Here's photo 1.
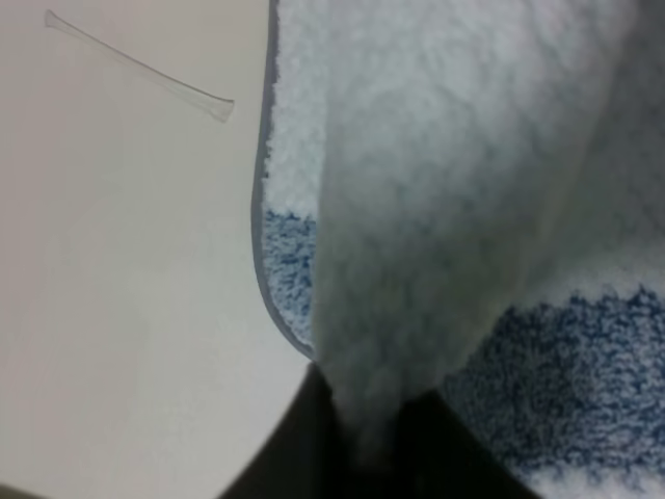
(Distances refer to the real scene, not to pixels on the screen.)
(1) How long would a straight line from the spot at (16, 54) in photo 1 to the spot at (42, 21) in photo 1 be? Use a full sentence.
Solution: Taking depth into account, the spot at (16, 54) in photo 1 and the spot at (42, 21) in photo 1 are 1.8 cm apart.
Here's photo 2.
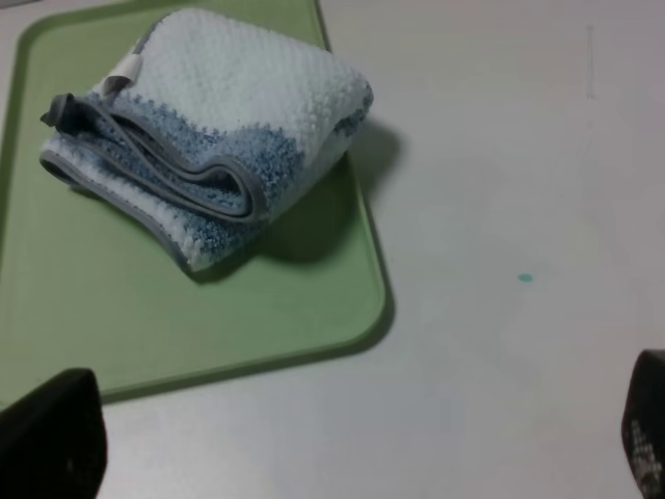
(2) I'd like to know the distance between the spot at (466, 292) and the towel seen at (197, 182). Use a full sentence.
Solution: A string stretched from the spot at (466, 292) to the towel seen at (197, 182) would measure 18.1 cm.
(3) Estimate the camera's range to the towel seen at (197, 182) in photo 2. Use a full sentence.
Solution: The estimated depth of the towel seen at (197, 182) in photo 2 from the camera is 39.0 cm.
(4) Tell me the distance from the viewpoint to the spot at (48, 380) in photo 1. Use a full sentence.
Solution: The spot at (48, 380) in photo 1 is at a depth of 27.9 cm.
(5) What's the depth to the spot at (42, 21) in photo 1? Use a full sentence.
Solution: The spot at (42, 21) in photo 1 sits 23.5 cm from the camera.
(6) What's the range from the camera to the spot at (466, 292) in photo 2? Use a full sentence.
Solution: The camera is separated from the spot at (466, 292) in photo 2 by 39.5 cm.
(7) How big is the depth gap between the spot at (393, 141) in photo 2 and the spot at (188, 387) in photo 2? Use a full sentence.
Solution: Depth-wise, the spot at (393, 141) in photo 2 exceeds the spot at (188, 387) in photo 2 by 8.9 cm.
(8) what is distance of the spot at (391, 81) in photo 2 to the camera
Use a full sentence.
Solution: The range from the camera to the spot at (391, 81) in photo 2 is 50.0 cm.
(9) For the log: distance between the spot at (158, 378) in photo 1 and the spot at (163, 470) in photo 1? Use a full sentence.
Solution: Taking depth into account, the spot at (158, 378) in photo 1 and the spot at (163, 470) in photo 1 are 4.2 cm apart.
